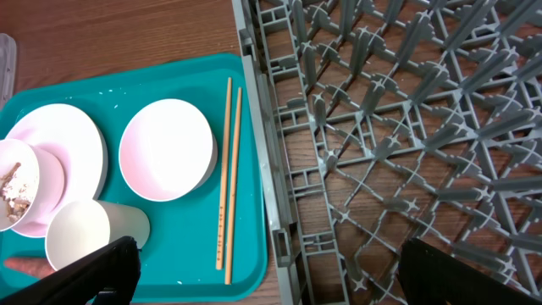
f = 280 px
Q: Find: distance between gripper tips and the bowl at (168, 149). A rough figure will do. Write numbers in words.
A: twenty-nine centimetres
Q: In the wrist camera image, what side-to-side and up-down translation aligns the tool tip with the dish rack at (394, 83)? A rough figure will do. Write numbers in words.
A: thirteen centimetres to the right, then two centimetres up
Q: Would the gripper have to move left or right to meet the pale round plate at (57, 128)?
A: left
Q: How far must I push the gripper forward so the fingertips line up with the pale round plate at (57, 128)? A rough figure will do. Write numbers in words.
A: thirty-one centimetres
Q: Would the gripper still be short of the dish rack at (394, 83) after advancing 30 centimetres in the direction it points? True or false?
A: false
